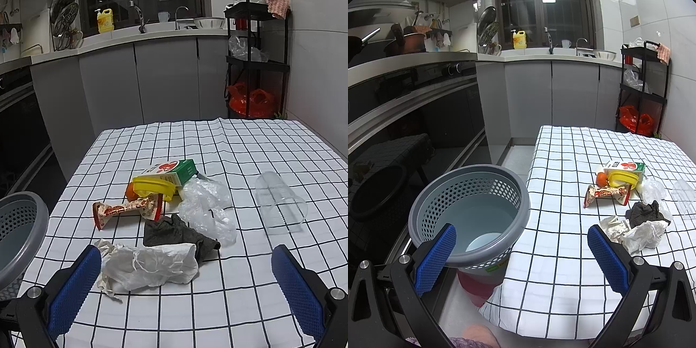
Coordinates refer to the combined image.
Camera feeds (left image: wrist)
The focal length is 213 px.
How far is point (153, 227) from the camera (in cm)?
26.2
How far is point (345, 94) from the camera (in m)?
0.464
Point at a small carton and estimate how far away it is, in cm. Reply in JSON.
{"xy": [175, 170], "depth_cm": 33.4}
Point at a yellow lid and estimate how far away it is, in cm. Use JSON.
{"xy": [152, 186], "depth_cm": 31.7}
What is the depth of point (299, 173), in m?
0.410
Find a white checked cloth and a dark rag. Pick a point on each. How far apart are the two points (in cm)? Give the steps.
White checked cloth: at (236, 303), depth: about 21.9 cm
Dark rag: at (175, 232), depth: about 26.2 cm
Offset across the image: about 10.7 cm
Depth offset = 26.2 - 21.9 = 4.3 cm
Distance = sqrt(offset across the image^2 + depth offset^2) = sqrt(10.7^2 + 4.3^2) = 11.5 cm
